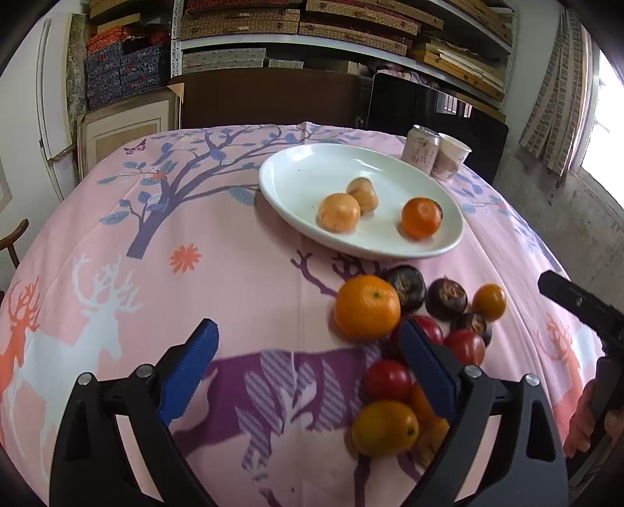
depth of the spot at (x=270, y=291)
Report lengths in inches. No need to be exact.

~7 in

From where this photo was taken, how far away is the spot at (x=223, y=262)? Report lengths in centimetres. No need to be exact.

~20 cm

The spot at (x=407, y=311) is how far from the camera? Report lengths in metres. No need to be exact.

~0.18 m

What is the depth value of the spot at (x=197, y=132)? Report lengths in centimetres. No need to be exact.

~44 cm

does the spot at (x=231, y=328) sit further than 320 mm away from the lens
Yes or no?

no

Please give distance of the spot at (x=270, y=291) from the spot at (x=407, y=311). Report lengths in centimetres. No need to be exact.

~11 cm

